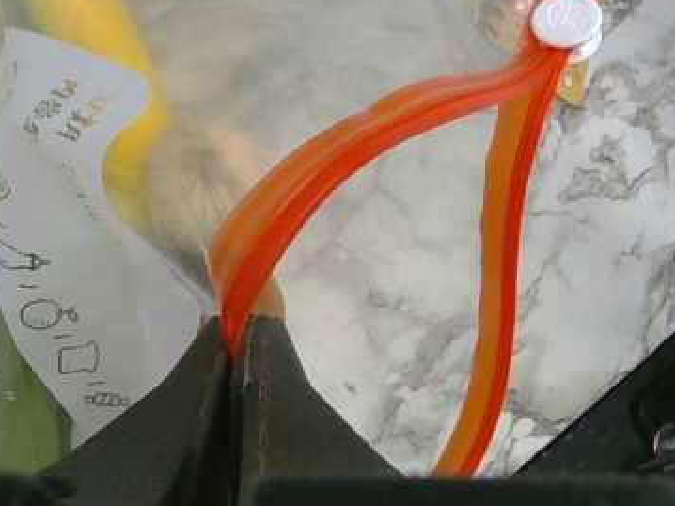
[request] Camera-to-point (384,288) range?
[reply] 424 mm
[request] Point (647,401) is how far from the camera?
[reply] 505 mm
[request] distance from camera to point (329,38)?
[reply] 425 mm
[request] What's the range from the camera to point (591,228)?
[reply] 509 mm
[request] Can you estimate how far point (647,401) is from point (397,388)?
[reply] 178 mm
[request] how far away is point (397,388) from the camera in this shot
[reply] 421 mm
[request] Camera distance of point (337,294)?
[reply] 409 mm
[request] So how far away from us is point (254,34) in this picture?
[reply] 403 mm
